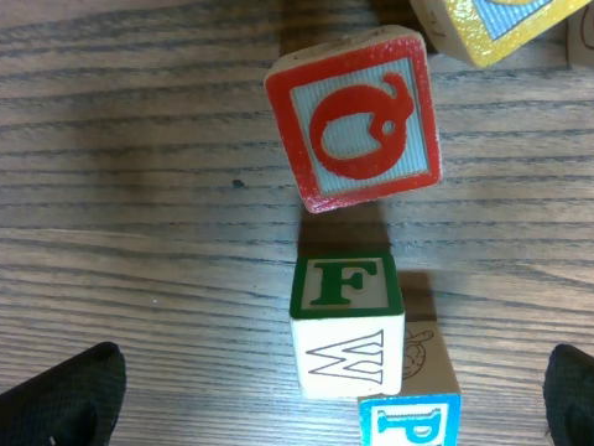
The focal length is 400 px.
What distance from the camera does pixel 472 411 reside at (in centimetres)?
15.7

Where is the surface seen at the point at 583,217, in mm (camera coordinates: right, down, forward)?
(86, -2, 113)

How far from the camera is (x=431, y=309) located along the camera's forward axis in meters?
0.134

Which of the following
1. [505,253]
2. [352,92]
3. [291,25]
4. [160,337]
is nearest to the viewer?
[352,92]

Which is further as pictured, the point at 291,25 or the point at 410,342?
the point at 410,342

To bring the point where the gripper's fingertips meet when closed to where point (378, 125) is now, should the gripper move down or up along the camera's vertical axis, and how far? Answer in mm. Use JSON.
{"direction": "up", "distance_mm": 52}

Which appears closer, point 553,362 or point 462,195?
point 553,362

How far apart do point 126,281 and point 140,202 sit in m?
0.031

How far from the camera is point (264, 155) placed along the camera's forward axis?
0.112 meters

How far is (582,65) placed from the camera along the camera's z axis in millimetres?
87

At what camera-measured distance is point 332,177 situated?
81 millimetres

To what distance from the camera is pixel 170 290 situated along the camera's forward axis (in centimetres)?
13.7

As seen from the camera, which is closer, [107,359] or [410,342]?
[107,359]

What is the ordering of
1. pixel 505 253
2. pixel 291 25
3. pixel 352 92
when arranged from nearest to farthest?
pixel 352 92 → pixel 291 25 → pixel 505 253

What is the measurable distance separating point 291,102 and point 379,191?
0.082 ft

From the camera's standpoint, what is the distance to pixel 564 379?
0.077 m

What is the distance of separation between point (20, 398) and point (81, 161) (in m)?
0.067

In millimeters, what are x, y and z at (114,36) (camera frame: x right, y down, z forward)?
(-44, -45, 100)

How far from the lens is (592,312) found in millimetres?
129

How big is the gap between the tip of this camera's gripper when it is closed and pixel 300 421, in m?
0.087

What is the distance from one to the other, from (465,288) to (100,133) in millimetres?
119

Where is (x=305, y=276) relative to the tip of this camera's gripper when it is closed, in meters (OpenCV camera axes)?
(-0.004, -0.019, 0.021)

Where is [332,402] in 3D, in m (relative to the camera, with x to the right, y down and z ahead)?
(0.014, 0.072, 0.160)

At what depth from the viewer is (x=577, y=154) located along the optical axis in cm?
10.4

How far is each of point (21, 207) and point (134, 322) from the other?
2.00 inches

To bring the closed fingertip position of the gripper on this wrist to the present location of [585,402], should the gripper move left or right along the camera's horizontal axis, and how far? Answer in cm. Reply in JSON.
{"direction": "right", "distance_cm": 4.7}
